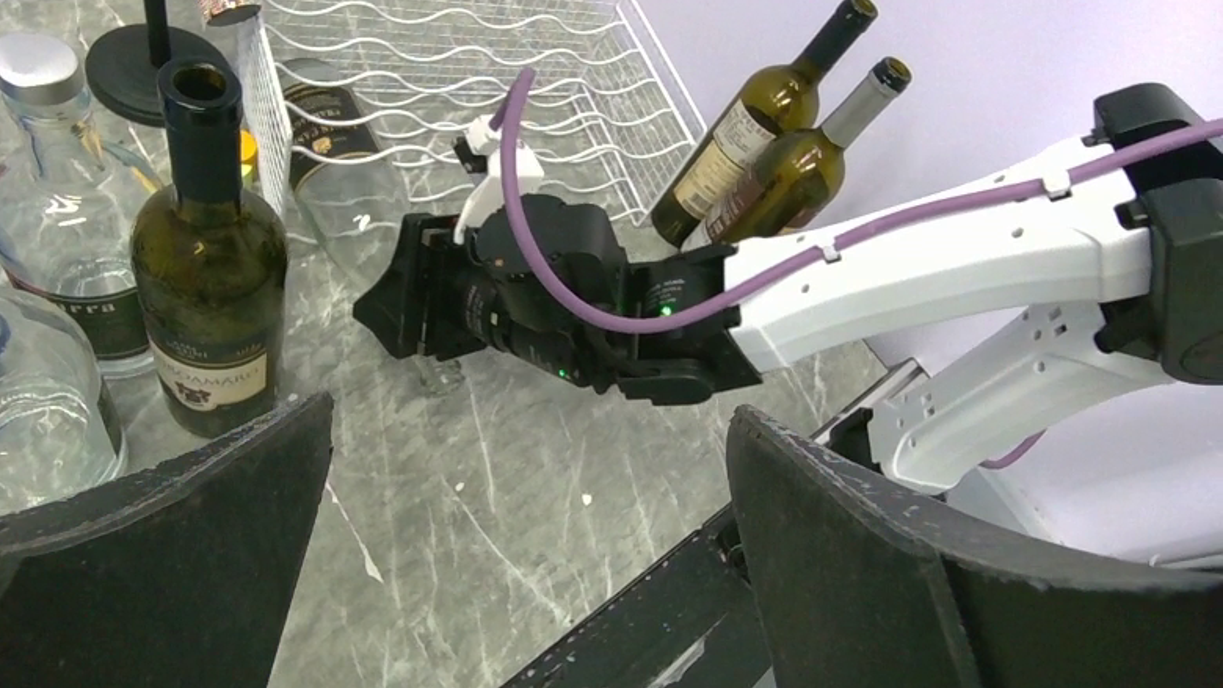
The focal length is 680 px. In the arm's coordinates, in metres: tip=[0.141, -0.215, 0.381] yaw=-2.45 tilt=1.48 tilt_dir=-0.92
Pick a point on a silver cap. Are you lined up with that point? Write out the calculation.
Silver cap: pixel (33, 61)
Going straight down, the gripper lands at: (320, 651)
Gap right in the image ≈ -0.190 m
Gap up in the image ≈ 0.192 m
Image right, in the arm's axes = (cos(yaw), sin(yaw)) = (cos(-2.45), sin(-2.45)) = (-0.770, -0.638)
Image up, in the arm's axes = (-sin(yaw), cos(yaw)) = (0.638, -0.770)
Move = gap right × image right + gap up × image up = -0.190 × (-0.770, -0.638) + 0.192 × (0.638, -0.770) = (0.269, -0.027) m
Target = tip + move = (0.141, -0.215) + (0.269, -0.027) = (0.410, -0.242) m
Distance to move = √(0.269² + (-0.027)²) = 0.270 m
Lined up (within 0.02 m)? 0.270 ≥ 0.02, so no
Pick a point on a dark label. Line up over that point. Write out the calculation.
Dark label: pixel (107, 314)
Going straight down, the gripper lands at: (320, 651)
Gap right in the image ≈ -0.165 m
Gap up in the image ≈ 0.159 m
Image right, in the arm's axes = (cos(yaw), sin(yaw)) = (cos(-2.45), sin(-2.45)) = (-0.770, -0.638)
Image up, in the arm's axes = (-sin(yaw), cos(yaw)) = (0.638, -0.770)
Move = gap right × image right + gap up × image up = -0.165 × (-0.770, -0.638) + 0.159 × (0.638, -0.770) = (0.228, -0.017) m
Target = tip + move = (0.141, -0.215) + (0.228, -0.017) = (0.369, -0.232) m
Distance to move = √(0.228² + (-0.017)²) = 0.229 m
Already lined up (within 0.02 m)? 0.229 ≥ 0.02, so no
